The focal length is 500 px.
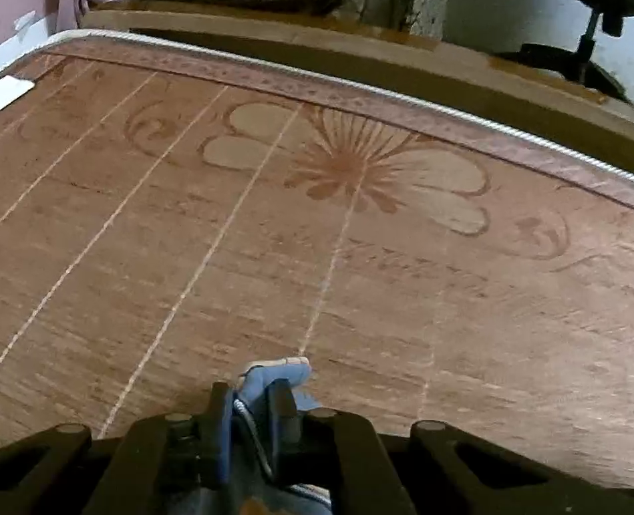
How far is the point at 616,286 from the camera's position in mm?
276

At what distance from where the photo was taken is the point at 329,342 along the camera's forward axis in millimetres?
220

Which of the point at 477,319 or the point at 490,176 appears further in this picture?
the point at 490,176

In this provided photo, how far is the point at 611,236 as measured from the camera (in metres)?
0.31

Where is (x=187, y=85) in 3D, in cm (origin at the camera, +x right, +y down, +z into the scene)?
(-9.9, -13.7, 36.8)

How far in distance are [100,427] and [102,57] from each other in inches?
13.39

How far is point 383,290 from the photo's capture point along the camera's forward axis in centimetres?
24.6

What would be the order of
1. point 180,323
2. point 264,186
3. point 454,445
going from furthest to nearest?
point 264,186 → point 180,323 → point 454,445

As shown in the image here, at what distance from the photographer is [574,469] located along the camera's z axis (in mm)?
186

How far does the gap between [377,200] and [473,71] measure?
0.17 meters

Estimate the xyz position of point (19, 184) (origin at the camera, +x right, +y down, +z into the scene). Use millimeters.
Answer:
(-180, -47, 264)

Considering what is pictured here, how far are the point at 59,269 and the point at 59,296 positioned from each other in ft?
0.06

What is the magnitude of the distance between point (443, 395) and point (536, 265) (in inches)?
4.60

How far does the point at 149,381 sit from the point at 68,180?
0.15 m

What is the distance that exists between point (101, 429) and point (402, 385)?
126mm

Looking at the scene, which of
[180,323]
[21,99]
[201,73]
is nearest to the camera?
[180,323]

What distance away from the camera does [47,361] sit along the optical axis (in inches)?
7.43

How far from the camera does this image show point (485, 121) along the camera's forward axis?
1.277 feet

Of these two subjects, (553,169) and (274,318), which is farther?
(553,169)

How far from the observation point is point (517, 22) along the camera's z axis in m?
1.35

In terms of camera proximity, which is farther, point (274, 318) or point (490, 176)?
point (490, 176)

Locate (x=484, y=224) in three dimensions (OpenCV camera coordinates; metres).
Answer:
(0.104, -0.021, 0.297)

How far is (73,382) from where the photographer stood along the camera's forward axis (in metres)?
0.18
